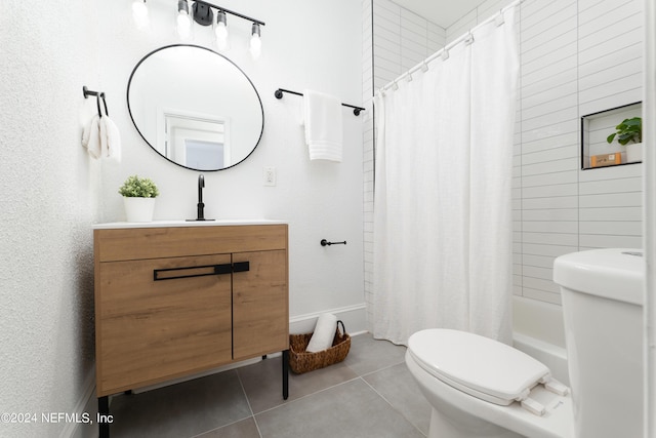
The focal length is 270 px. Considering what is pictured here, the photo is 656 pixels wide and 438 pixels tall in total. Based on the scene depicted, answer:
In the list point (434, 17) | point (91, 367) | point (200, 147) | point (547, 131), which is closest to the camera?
point (91, 367)

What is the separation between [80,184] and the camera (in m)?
1.05

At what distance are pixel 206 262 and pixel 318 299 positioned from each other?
0.94 meters

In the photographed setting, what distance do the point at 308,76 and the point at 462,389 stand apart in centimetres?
191

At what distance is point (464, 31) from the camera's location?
232cm

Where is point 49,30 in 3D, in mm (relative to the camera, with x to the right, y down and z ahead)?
(-869, -589, 837)

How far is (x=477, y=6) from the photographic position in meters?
2.19

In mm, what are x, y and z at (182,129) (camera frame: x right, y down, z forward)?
(-807, -496, 1492)

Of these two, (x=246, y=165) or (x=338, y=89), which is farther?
(x=338, y=89)

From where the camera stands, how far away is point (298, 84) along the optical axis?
182 cm

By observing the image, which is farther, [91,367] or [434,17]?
[434,17]

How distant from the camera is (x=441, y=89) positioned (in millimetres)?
1514

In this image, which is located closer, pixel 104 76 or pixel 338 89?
pixel 104 76

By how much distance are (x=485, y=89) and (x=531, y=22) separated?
1258 mm

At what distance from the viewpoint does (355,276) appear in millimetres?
2047

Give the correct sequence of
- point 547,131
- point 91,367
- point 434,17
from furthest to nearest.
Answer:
point 434,17
point 547,131
point 91,367

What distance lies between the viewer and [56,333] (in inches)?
33.5

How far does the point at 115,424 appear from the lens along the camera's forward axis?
1.15 m

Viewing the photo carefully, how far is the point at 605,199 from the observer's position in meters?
1.59

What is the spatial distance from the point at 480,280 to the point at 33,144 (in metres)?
1.73

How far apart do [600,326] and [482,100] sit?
3.63ft

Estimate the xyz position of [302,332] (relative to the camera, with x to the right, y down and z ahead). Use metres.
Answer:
(-0.17, 0.77, 1.81)

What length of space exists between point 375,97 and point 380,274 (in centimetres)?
128
